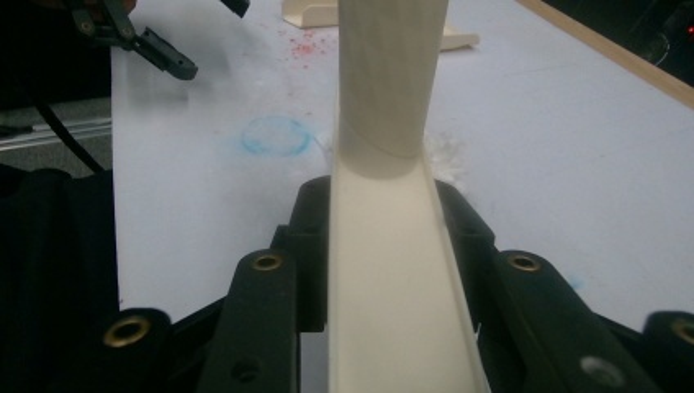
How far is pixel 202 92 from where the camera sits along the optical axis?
0.924ft

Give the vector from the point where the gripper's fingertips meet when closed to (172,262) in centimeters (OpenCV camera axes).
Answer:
(-10.0, 2.8, 7.3)

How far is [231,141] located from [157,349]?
210mm

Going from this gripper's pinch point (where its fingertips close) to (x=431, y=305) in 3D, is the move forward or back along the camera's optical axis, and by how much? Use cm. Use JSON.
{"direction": "back", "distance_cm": 3.9}

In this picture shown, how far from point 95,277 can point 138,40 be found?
0.536 ft

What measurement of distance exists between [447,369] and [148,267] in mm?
169

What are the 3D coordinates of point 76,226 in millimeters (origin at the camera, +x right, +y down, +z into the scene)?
(-196, 22, 255)

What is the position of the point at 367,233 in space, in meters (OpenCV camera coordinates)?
(0.005, 0.009, 0.086)

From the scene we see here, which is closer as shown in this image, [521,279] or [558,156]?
[521,279]

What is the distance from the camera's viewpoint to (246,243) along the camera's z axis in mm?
197

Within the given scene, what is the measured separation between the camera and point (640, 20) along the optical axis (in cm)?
133.4

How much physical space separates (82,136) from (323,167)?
1273 mm

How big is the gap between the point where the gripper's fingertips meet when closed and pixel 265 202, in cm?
12.0

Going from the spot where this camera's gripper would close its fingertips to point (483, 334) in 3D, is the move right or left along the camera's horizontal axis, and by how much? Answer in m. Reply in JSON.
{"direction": "right", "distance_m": 0.020}

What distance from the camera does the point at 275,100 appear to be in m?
0.28

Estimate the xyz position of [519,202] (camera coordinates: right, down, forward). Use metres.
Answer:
(0.117, 0.004, 0.240)

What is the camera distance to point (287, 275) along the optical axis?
0.221 feet

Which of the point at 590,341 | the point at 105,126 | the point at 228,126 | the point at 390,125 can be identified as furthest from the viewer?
the point at 105,126

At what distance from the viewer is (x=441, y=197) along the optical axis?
0.314 ft

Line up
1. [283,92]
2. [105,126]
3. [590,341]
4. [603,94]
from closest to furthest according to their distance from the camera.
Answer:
[590,341] → [283,92] → [603,94] → [105,126]

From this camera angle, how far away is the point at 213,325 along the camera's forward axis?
0.225ft

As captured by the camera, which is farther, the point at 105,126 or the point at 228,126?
the point at 105,126

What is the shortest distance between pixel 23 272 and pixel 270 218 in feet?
0.50

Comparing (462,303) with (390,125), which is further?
(390,125)

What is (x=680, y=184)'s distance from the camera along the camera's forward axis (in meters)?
0.27

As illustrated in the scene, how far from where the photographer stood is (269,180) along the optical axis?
229 mm

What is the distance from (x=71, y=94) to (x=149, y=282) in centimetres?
143.3
